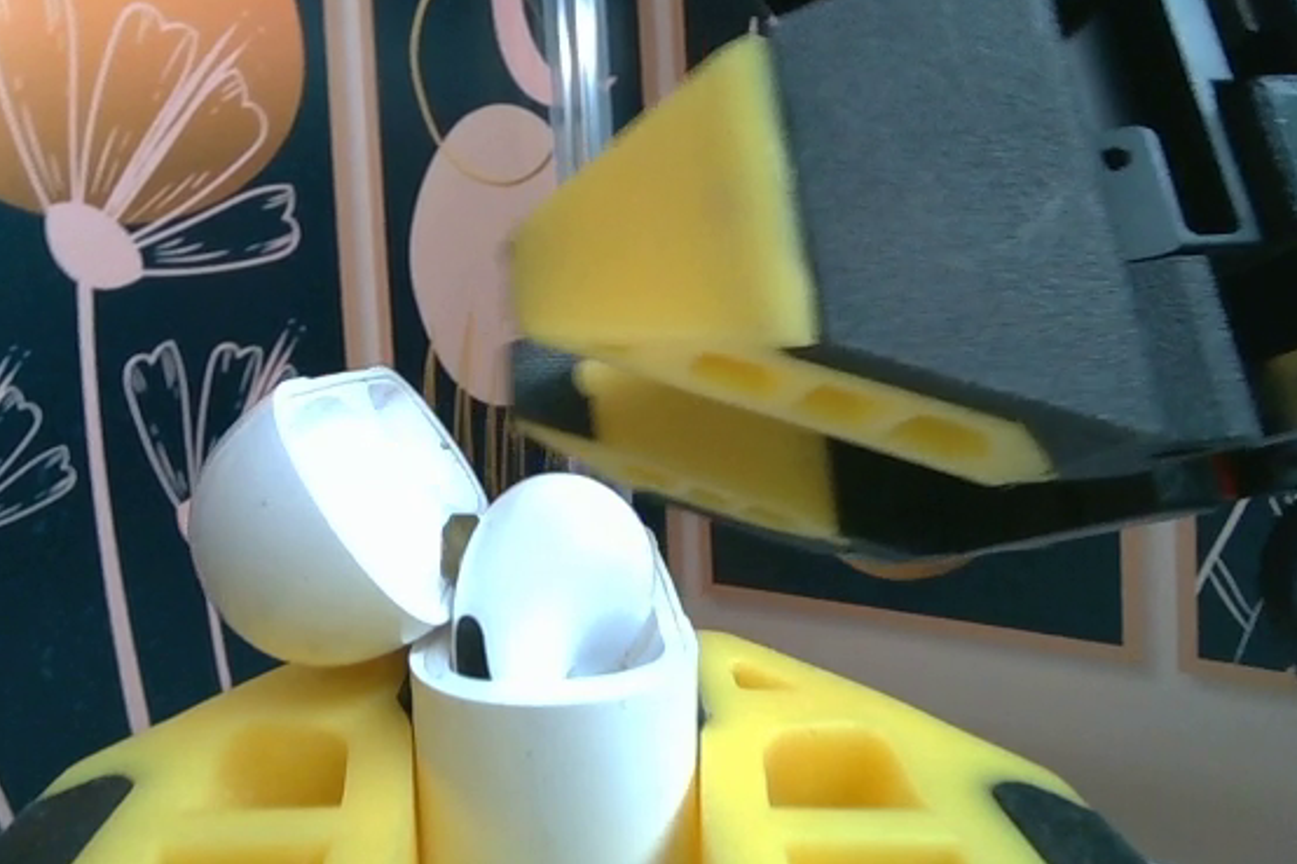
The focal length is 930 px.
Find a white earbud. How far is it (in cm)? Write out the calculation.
Location: (556, 593)
Opposite edges: (459, 574), (657, 584)
Size in pixels = √((657 - 459)² + (584 - 574)²) = 198 px
Actual size ≈ 1.5 cm
Distance from the camera = focal length · actual size / size in pixels = 930 · 1.5 / 198 = 7.0 cm
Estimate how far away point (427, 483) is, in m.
0.081
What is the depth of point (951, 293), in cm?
8.9
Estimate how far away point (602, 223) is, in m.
0.105
